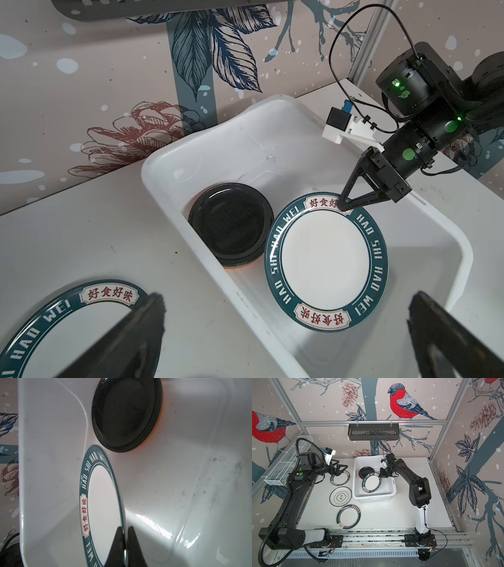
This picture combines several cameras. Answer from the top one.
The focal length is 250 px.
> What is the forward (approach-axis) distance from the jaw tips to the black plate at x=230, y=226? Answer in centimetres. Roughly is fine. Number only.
29
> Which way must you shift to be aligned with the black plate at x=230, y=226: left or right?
left
